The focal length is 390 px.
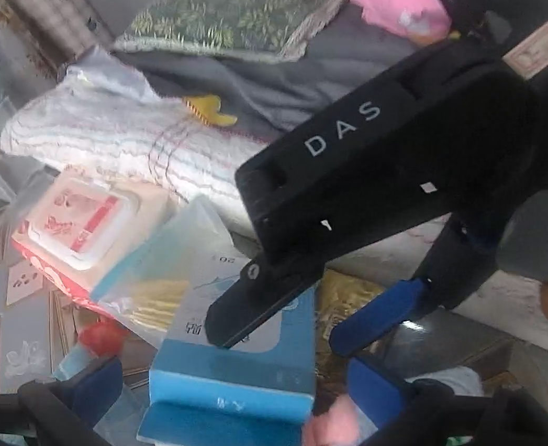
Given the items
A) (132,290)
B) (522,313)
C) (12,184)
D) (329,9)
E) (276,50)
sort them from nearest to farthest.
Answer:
(522,313), (132,290), (276,50), (329,9), (12,184)

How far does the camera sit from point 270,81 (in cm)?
35.2

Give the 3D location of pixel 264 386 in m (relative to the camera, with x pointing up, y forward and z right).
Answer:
(-0.053, 0.120, -0.003)

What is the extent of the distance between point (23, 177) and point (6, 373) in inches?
55.48

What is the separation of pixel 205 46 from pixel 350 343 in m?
0.41

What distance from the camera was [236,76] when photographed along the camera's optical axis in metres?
0.36

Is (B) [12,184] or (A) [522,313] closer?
(A) [522,313]

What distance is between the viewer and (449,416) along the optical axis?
0.243 feet

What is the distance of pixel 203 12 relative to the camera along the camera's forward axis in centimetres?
47.1

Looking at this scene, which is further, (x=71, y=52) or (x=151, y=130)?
(x=71, y=52)

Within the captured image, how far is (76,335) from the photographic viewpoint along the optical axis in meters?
0.28

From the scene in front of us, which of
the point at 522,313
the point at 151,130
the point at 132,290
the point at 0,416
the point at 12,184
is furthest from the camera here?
the point at 12,184

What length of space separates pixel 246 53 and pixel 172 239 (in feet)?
0.81

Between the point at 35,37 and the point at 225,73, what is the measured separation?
1.54 metres

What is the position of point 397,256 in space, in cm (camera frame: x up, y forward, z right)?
(-1.9, 23.2, 7.6)

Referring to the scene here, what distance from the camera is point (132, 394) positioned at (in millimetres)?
237

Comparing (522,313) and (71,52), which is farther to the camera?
(71,52)

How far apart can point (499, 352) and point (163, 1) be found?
0.59 meters

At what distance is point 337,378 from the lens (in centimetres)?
20.2

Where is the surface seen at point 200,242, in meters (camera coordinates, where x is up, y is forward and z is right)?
(-0.014, 0.275, -0.052)

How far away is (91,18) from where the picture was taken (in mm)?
1453

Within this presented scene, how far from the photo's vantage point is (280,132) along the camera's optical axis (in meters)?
0.31

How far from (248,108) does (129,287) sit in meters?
0.18
